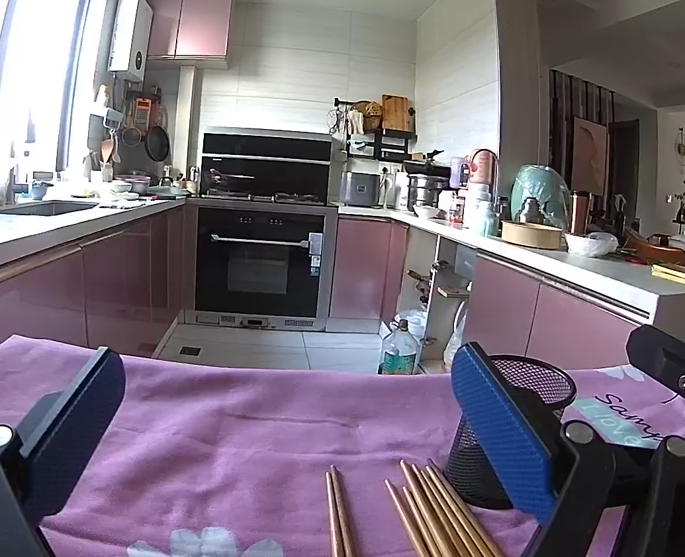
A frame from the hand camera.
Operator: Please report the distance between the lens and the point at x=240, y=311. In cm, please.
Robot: 241.1 centimetres
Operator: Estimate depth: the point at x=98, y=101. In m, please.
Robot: 1.784 metres
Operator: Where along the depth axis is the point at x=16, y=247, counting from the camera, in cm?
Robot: 57.1 centimetres
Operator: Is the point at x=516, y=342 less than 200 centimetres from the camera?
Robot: yes
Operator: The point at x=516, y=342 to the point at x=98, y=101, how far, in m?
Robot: 2.274 metres
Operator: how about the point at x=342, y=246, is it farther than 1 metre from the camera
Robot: yes
